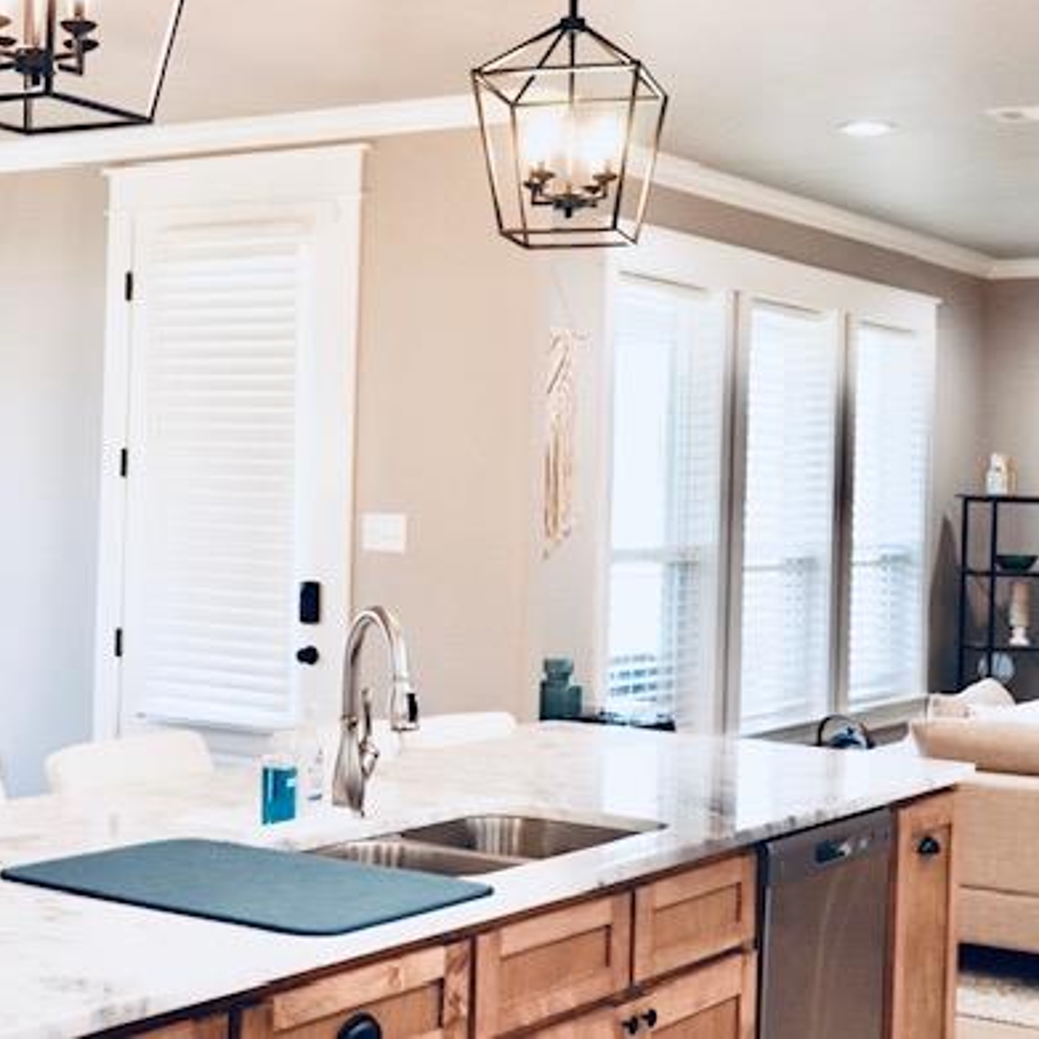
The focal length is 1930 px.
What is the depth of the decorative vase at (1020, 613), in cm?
937.5
